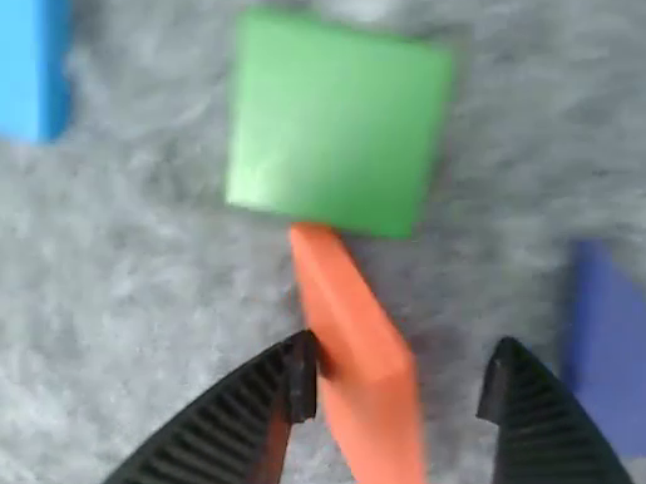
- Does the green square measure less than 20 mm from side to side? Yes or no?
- no
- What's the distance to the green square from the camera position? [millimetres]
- 98 mm
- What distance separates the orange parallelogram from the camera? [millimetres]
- 95 mm
